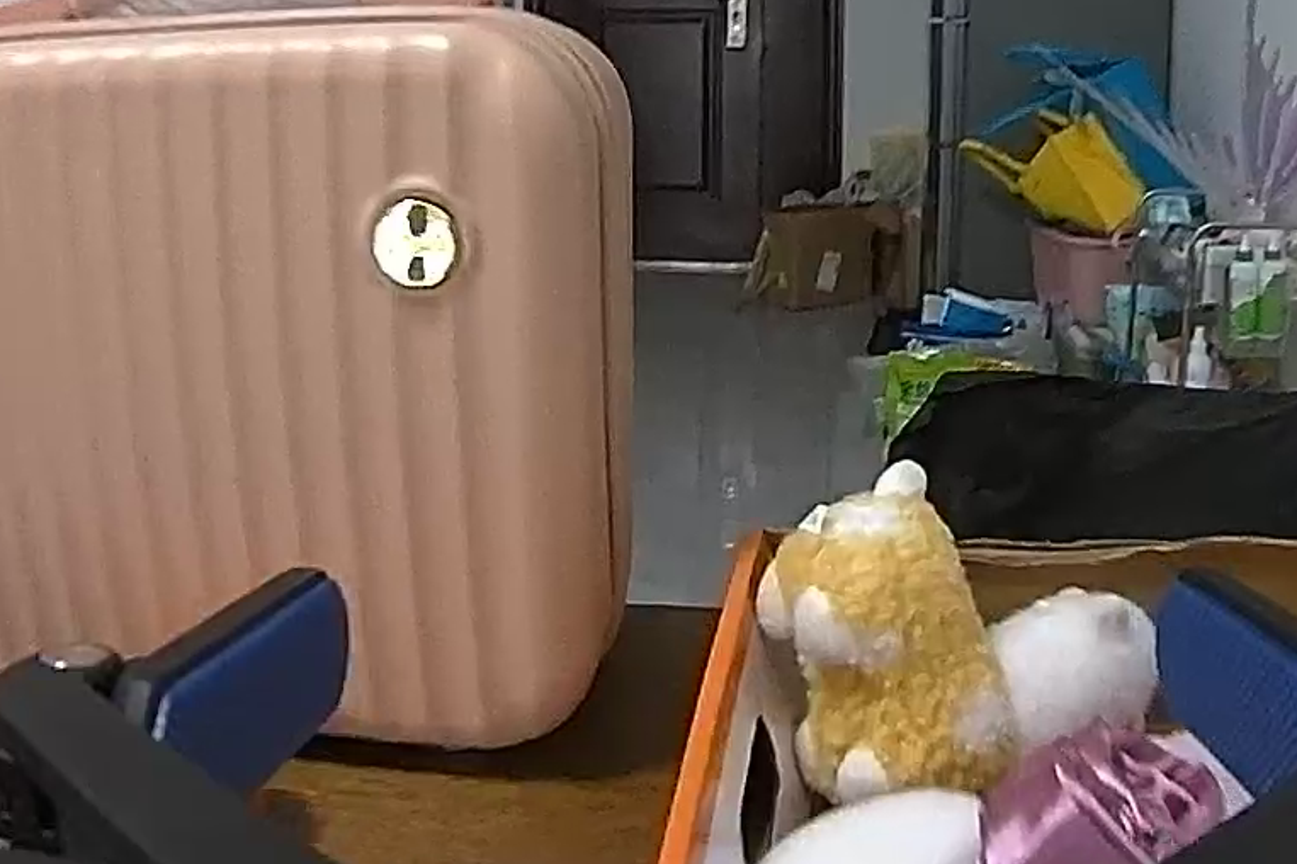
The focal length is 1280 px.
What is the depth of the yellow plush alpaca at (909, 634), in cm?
36.6
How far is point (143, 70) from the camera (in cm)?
33.8
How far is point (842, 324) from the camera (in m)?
3.988
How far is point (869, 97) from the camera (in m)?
4.696
